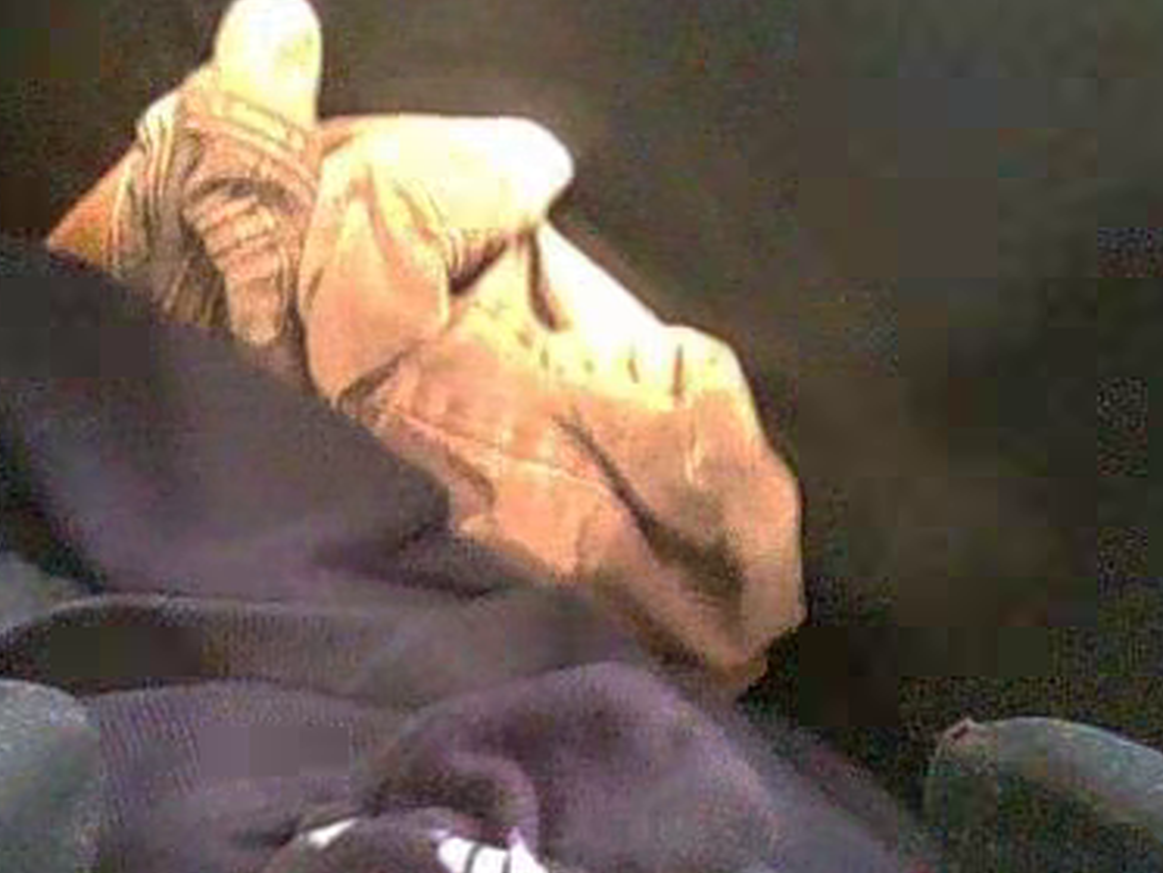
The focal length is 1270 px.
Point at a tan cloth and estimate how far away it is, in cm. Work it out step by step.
Position in the image: (381, 254)
Opposite edges: (169, 97), (795, 535)
Apparent size = sqrt((795 - 169)**2 + (535 - 97)**2) = 764 px
True size ~ 16.3 cm
Depth = focal length * true size / apparent size = 1270 * 16.3 / 764 = 27.1 cm
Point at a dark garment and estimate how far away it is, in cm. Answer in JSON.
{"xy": [307, 659], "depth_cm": 24.1}
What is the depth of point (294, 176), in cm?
26.8
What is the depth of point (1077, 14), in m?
0.19
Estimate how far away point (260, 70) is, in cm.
26.5
